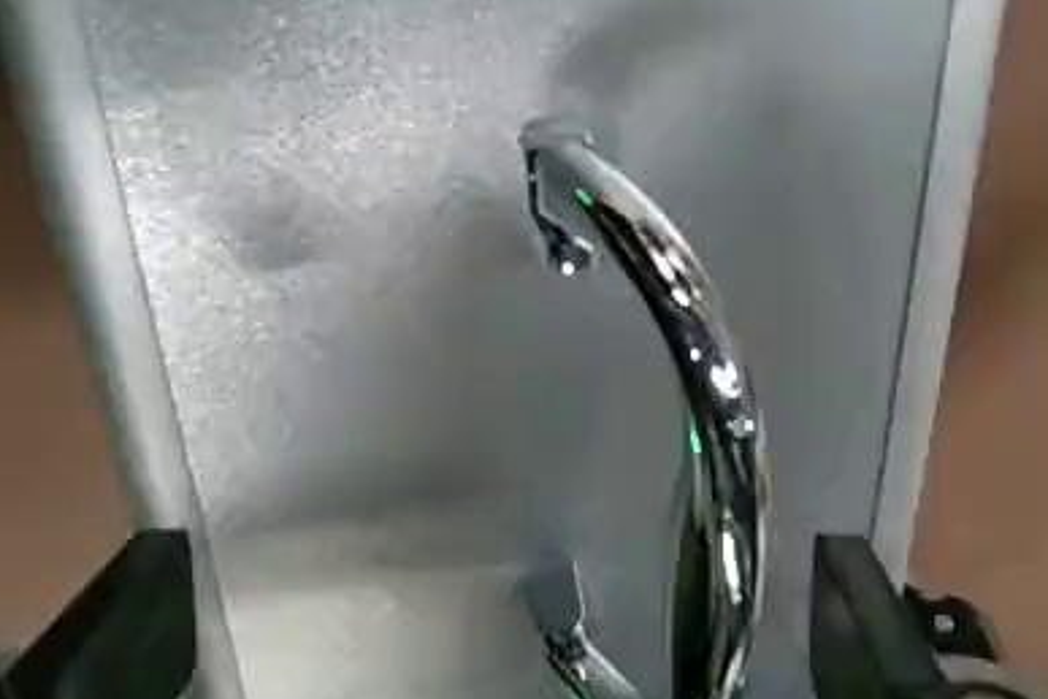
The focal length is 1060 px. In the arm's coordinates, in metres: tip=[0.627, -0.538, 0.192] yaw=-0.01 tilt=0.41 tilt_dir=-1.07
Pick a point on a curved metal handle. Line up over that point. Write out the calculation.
Curved metal handle: at (716, 464)
Going straight down, the gripper lands at: (483, 418)
Gap right in the picture ≈ 0.029 m
Gap up in the picture ≈ 0.017 m, after correcting for the viewing angle (in raw pixels, the point is below the landing spot)
Picture right, in the arm's axes = (cos(yaw), sin(yaw)) = (cos(-0.01), sin(-0.01)) = (1.000, -0.010)
Picture up, in the arm's axes = (-sin(yaw), cos(yaw)) = (0.010, 1.000)
Move = gap right × picture right + gap up × picture up = 0.029 × (1.000, -0.010) + 0.017 × (0.010, 1.000) = (0.029, 0.017) m
Target = tip + move = (0.627, -0.538) + (0.029, 0.017) = (0.656, -0.521) m
Distance to move = √(0.029² + 0.017²) = 0.034 m
Lined up before the move (within 0.02 m)? 0.034 ≥ 0.02, so no
